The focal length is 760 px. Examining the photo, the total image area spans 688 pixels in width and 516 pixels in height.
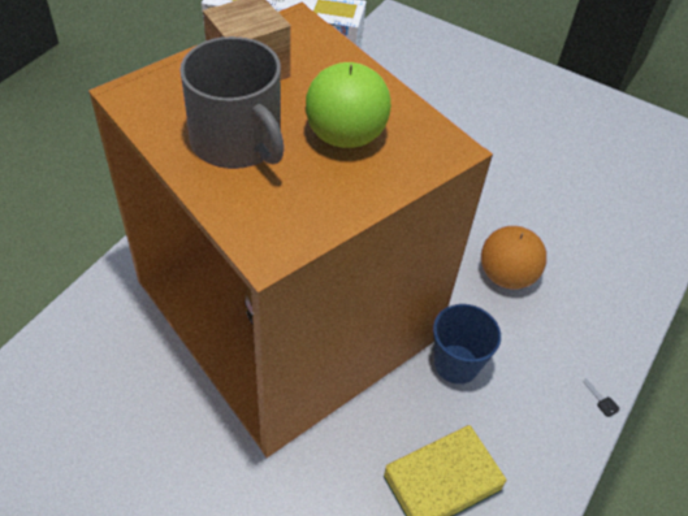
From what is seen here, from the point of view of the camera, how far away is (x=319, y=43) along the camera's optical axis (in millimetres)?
800

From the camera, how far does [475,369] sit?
89.8cm

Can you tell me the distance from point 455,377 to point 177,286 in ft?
1.211

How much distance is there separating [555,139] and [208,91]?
2.233 ft

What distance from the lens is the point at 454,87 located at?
1.269m

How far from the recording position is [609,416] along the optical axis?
92.3cm

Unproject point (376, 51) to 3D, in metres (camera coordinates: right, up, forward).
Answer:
(0.057, 0.361, 1.318)

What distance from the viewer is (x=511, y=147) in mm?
1190

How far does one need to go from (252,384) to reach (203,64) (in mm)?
400

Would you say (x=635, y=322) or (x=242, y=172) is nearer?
(x=242, y=172)

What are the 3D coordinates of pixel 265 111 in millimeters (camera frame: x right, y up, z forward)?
(-65, 122, 626)

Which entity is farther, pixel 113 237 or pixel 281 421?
pixel 113 237

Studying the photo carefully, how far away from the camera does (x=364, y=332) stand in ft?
2.630

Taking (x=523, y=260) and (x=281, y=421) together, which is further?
(x=523, y=260)

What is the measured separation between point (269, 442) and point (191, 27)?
205.3cm

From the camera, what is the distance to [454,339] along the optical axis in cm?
95.8

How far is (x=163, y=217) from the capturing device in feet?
3.036
